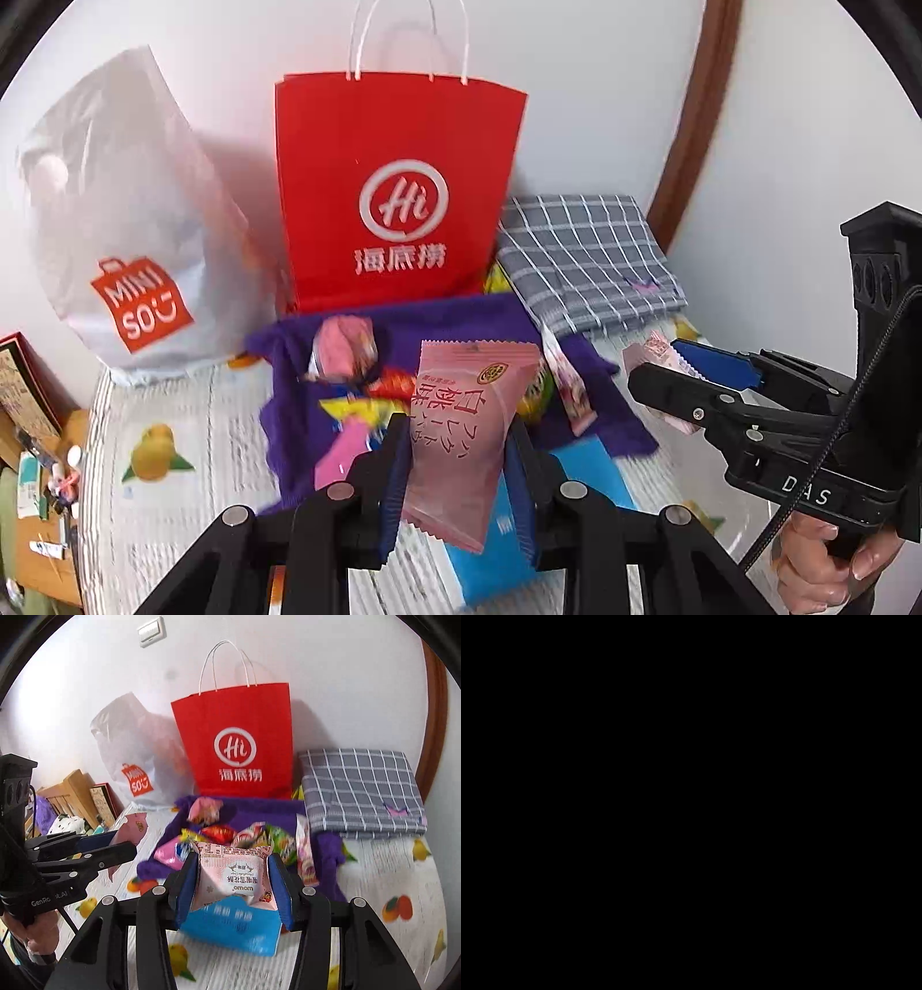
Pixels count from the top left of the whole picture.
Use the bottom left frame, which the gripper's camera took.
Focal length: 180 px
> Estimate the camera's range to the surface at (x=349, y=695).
Close to 11.7 inches.
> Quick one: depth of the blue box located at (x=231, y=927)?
Roughly 7.2 inches from the viewpoint.
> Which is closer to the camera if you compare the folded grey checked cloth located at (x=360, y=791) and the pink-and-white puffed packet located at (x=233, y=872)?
The nearer one is the pink-and-white puffed packet.
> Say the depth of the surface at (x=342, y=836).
The depth is 11.9 inches.
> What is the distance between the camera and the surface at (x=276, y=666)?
The surface at (x=276, y=666) sits about 11.9 inches away.
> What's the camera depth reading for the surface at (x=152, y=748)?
Depth: 13.9 inches.
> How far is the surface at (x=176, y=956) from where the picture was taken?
It's 7.8 inches away.
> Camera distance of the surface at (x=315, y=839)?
Depth: 12.2 inches.
